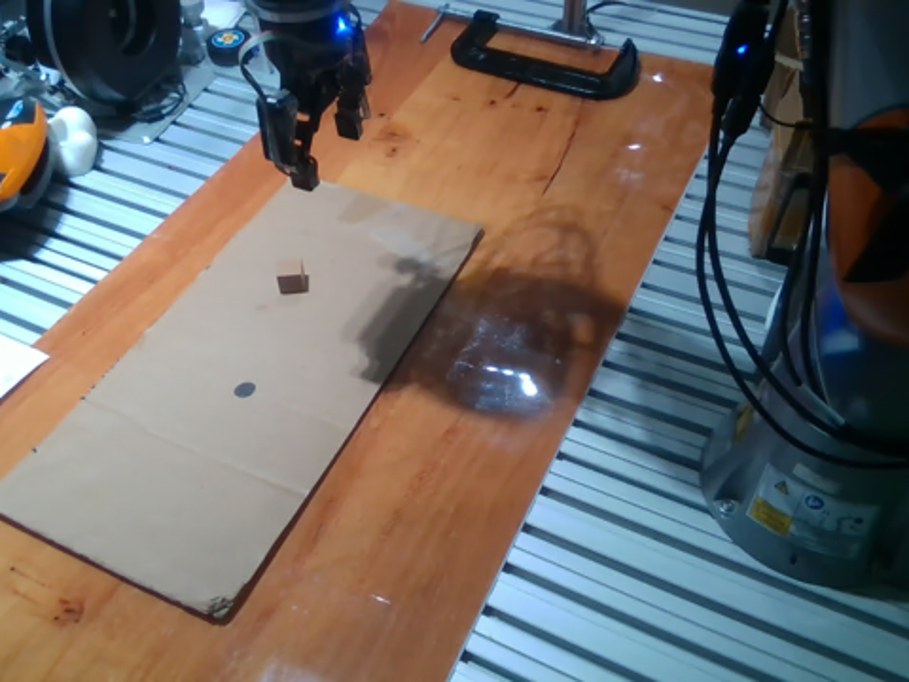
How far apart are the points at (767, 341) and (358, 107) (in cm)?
43.6
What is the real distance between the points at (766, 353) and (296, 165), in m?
0.440
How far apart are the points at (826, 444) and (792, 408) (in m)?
0.036
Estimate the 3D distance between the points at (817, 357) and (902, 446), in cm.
8.8
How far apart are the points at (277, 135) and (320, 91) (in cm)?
5.6
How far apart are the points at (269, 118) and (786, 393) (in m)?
0.481
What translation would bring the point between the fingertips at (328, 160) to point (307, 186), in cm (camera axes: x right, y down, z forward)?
-1.5, 3.2, -3.4
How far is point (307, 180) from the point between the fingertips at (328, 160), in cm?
5.0
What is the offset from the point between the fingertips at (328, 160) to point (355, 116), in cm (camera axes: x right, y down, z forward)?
2.5, -4.3, 0.4
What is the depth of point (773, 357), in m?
0.710
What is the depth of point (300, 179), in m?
0.800
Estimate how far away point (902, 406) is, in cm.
64.9
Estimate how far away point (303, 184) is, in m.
0.807
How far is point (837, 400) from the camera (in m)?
0.663
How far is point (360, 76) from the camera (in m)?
0.836
